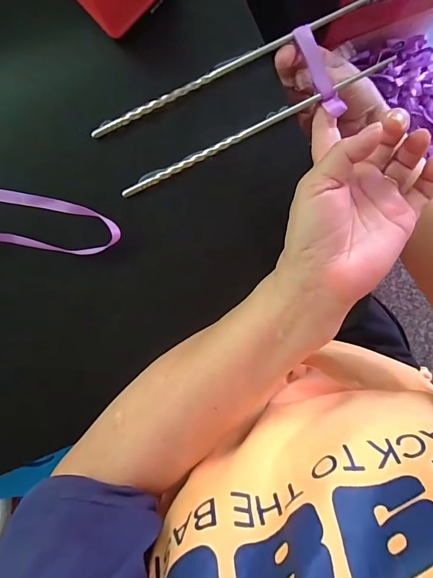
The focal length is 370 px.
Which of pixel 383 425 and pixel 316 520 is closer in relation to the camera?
pixel 316 520

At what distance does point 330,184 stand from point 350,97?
127 millimetres

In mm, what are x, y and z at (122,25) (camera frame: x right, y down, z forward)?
(-67, -189, 257)

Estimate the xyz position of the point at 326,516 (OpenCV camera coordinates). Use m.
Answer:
(0.059, 0.119, 0.204)

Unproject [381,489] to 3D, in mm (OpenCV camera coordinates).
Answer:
(96, 115, 219)

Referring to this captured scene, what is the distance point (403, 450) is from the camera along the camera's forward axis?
0.764 ft

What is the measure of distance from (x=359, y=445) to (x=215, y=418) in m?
0.096

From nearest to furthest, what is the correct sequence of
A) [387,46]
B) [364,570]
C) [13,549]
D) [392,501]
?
1. [364,570]
2. [392,501]
3. [13,549]
4. [387,46]

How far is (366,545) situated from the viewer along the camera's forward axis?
0.197 m

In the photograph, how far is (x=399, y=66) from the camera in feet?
1.838

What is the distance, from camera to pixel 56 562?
0.727 feet

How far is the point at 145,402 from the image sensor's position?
0.272 meters

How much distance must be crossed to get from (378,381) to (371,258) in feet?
0.720

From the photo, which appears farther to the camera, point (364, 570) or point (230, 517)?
point (230, 517)

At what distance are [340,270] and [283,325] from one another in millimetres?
52

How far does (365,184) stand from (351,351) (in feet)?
0.768

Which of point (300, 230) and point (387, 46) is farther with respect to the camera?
point (387, 46)

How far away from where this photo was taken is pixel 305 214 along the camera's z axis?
22.9 centimetres

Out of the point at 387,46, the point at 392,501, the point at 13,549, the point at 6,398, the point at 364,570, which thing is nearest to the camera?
the point at 364,570

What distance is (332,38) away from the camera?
0.515m

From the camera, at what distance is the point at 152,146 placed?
0.296 metres

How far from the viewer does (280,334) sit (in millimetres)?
246

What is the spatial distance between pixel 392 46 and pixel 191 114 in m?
0.504
